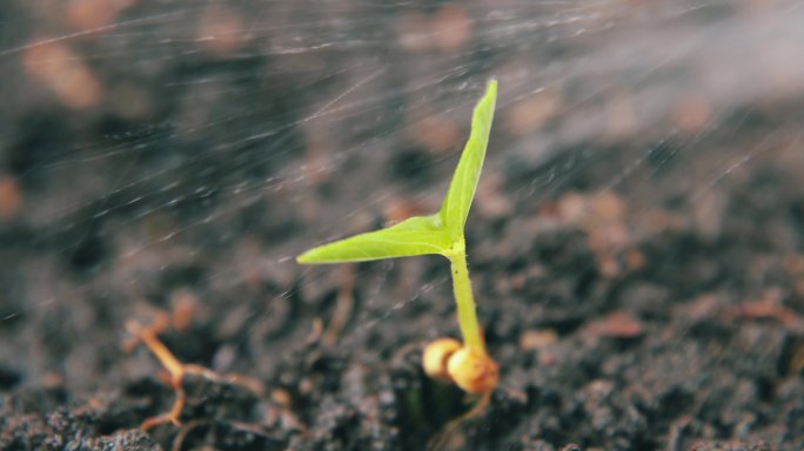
### how long is the thing, the green stem
No need to be exact.
0.02 m

### What's the depth of the green stem in this frame? No need to be exact.
0.22 m

